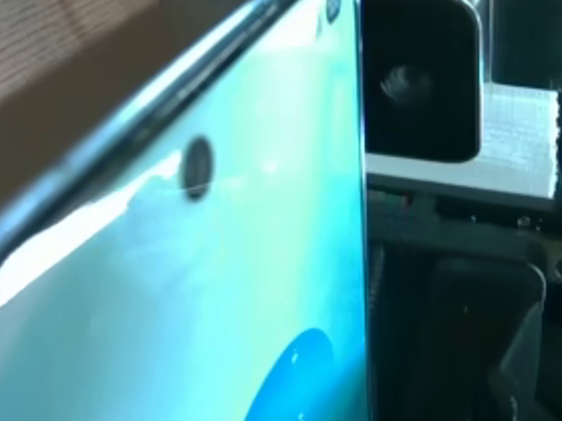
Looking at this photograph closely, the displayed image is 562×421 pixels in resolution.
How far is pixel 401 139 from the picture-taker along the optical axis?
0.12m

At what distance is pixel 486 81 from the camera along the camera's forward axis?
107 mm

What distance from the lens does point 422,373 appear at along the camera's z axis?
0.11m

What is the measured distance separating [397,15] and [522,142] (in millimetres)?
48

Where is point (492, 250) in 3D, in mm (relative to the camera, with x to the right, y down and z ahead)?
(42, 8, 127)

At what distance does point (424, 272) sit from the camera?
0.13 metres

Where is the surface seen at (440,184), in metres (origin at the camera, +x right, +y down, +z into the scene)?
(0.035, -0.006, 0.138)

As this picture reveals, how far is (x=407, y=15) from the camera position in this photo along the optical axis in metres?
0.09

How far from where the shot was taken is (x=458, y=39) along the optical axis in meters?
0.10

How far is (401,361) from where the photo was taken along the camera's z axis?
11.3cm

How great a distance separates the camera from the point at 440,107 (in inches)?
4.25

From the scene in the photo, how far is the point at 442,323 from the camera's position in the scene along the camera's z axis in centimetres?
11.4

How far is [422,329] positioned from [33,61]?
7.45 inches

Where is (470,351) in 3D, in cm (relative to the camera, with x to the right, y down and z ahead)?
(3.3, 2.4, 11.1)
